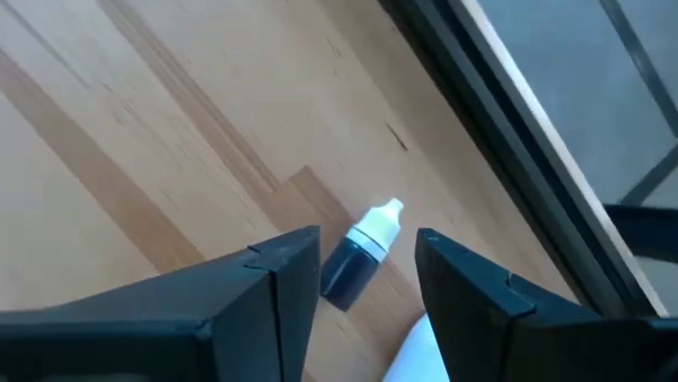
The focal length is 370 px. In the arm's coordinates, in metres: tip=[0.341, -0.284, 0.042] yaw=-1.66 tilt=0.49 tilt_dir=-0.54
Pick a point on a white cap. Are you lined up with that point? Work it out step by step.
White cap: at (378, 224)
Spot straight below the gripper: (345, 234)
Offset right in the picture ≈ 0.013 m
Offset up in the picture ≈ 0.004 m
Picture right, in the arm's axes = (cos(yaw), sin(yaw)) = (cos(-1.66), sin(-1.66)) = (-0.089, -0.996)
Picture up, in the arm's axes = (-sin(yaw), cos(yaw)) = (0.996, -0.089)
Move = offset right · picture right + offset up · picture up = 0.013 · (-0.089, -0.996) + 0.004 · (0.996, -0.089) = (0.003, -0.013) m
Target = tip + move = (0.341, -0.284) + (0.003, -0.013) = (0.344, -0.297) m
Length of the move = √(0.003² + (-0.013)²) = 0.013 m
Lined up (within 0.02 m)? 0.013 < 0.02, so yes
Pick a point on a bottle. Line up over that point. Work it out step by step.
Bottle: at (360, 252)
Spot straight below the gripper: (345, 234)
Offset right in the picture ≈ 0.005 m
Offset up in the picture ≈ -0.007 m
Picture right, in the arm's axes = (cos(yaw), sin(yaw)) = (cos(-1.66), sin(-1.66)) = (-0.089, -0.996)
Picture up, in the arm's axes = (-sin(yaw), cos(yaw)) = (0.996, -0.089)
Move = offset right · picture right + offset up · picture up = 0.005 · (-0.089, -0.996) + (-0.007) · (0.996, -0.089) = (-0.007, -0.004) m
Target = tip + move = (0.341, -0.284) + (-0.007, -0.004) = (0.334, -0.288) m
Length of the move = √((-0.007)² + (-0.004)²) = 0.008 m
Already lined up (within 0.02 m)? 0.008 < 0.02, so yes
